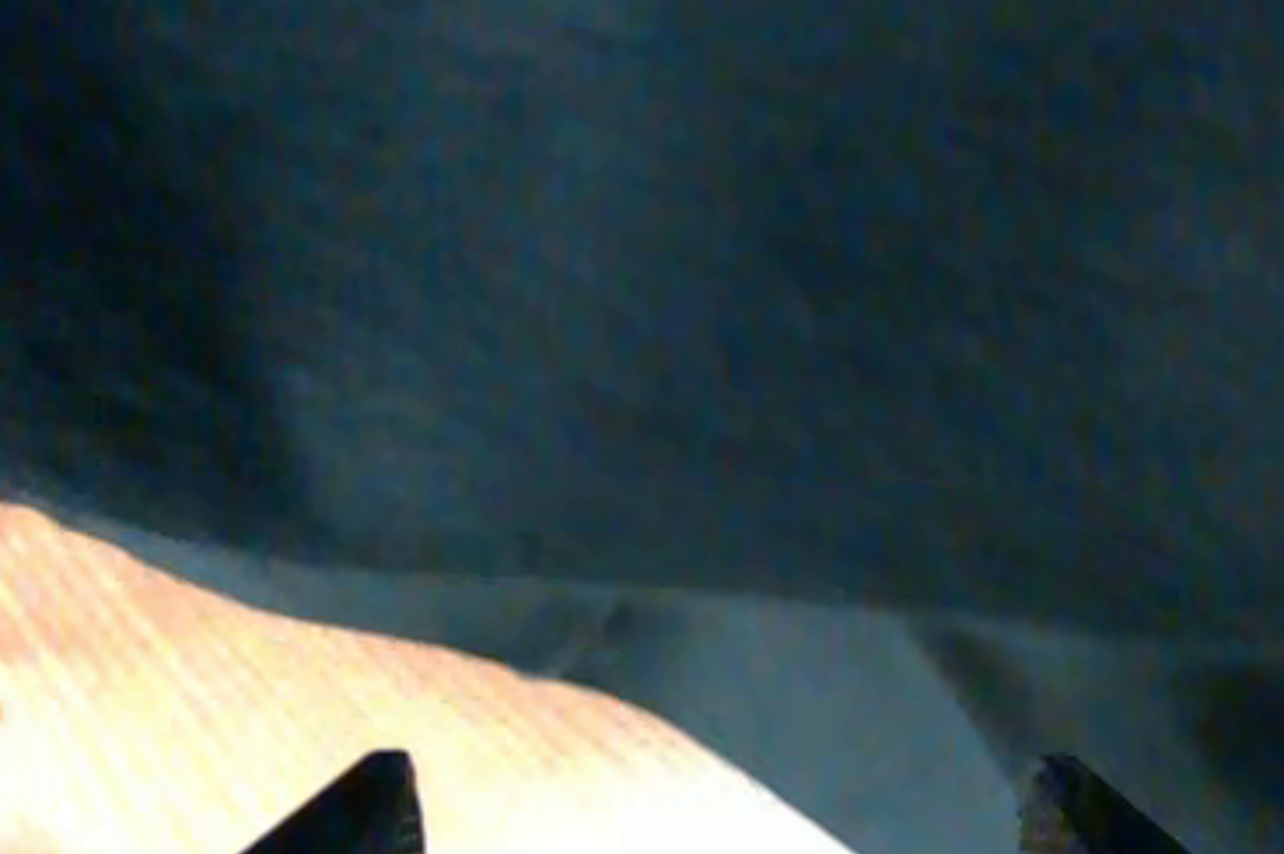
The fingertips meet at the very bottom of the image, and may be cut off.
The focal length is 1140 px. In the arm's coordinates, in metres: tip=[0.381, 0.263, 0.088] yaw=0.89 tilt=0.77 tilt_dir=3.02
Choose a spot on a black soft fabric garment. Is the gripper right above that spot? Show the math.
Black soft fabric garment: pixel (1068, 236)
Where the gripper would land: (991, 766)
Gap right in the image: about 0.019 m
Gap up in the image: about 0.076 m
Image right, in the arm's axes = (cos(yaw), sin(yaw)) = (cos(0.89), sin(0.89)) = (0.629, 0.777)
Image up, in the arm's axes = (-sin(yaw), cos(yaw)) = (-0.777, 0.629)
Move = gap right * image right + gap up * image up = 0.019 * (0.629, 0.777) + 0.076 * (-0.777, 0.629) = (-0.047, 0.063) m
New position = tip + move = (0.381, 0.263) + (-0.047, 0.063) = (0.334, 0.326) m
Length of the move = sqrt((-0.047)^2 + 0.063^2) = 0.079 m
Lined up (within 0.02 m)? 0.079 >= 0.02, so no
